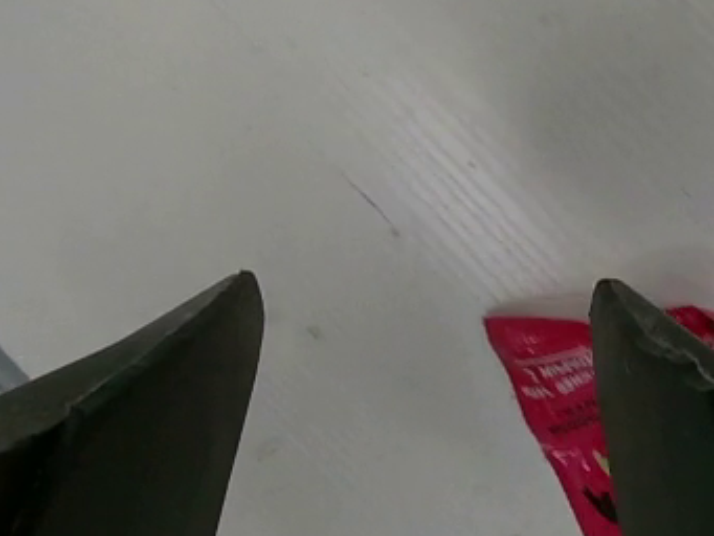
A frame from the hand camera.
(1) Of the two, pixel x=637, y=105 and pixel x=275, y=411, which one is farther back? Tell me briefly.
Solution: Between pixel x=637, y=105 and pixel x=275, y=411, the more distant from the lens is pixel x=275, y=411.
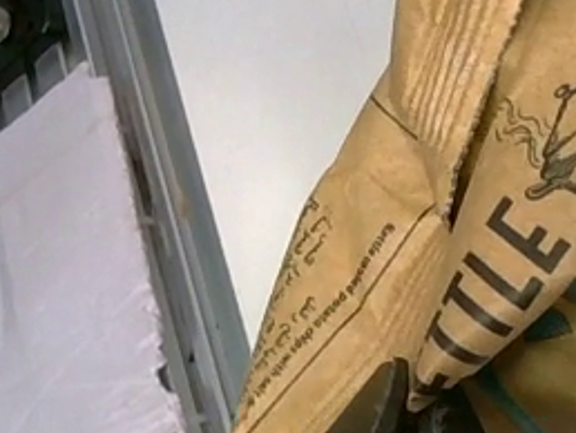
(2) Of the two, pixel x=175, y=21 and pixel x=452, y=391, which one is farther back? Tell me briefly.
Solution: Between pixel x=175, y=21 and pixel x=452, y=391, the more distant from the lens is pixel x=175, y=21.
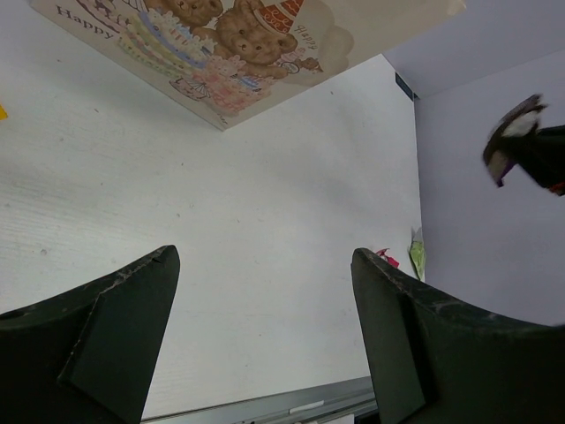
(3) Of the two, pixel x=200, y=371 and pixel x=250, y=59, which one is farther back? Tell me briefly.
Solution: Between pixel x=200, y=371 and pixel x=250, y=59, the more distant from the lens is pixel x=200, y=371.
